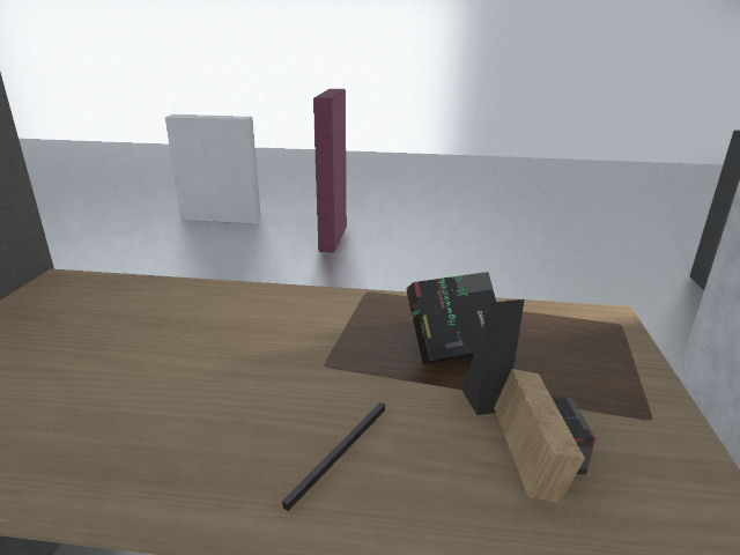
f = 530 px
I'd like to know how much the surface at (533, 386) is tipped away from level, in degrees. 14
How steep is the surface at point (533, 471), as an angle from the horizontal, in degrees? 76
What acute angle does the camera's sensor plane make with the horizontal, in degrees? 64
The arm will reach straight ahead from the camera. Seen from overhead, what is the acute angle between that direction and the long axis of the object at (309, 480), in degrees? 33
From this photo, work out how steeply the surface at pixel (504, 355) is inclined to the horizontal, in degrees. 90
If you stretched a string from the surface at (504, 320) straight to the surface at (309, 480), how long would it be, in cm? 33
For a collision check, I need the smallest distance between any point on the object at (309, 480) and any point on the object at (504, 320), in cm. 13
